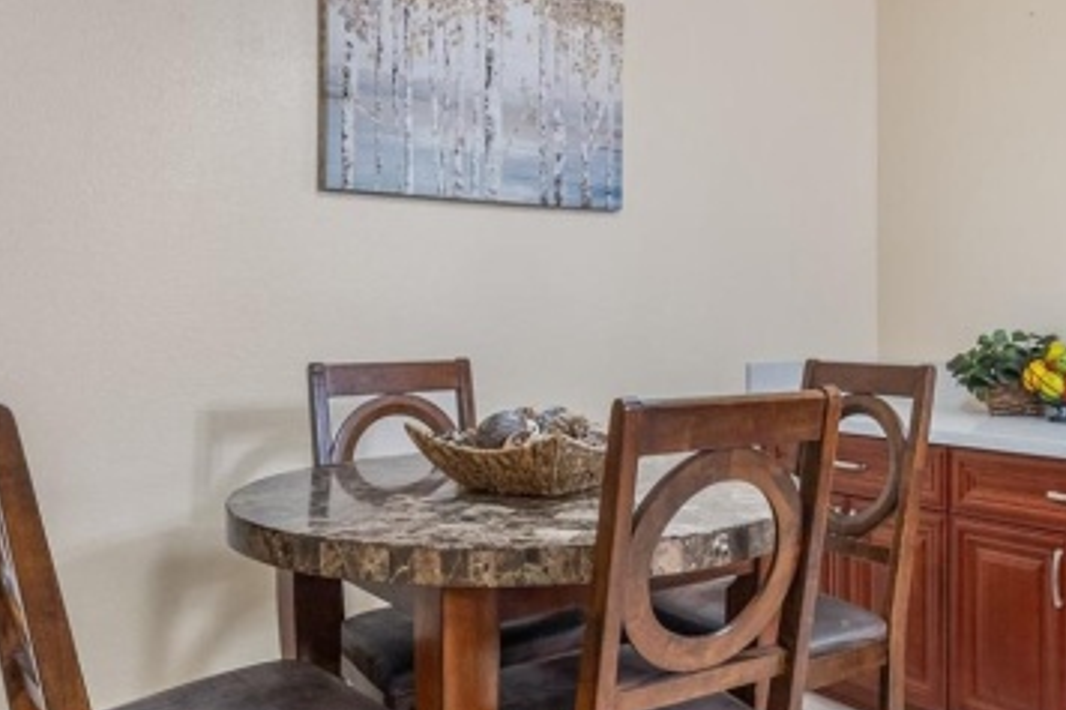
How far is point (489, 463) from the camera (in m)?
1.76
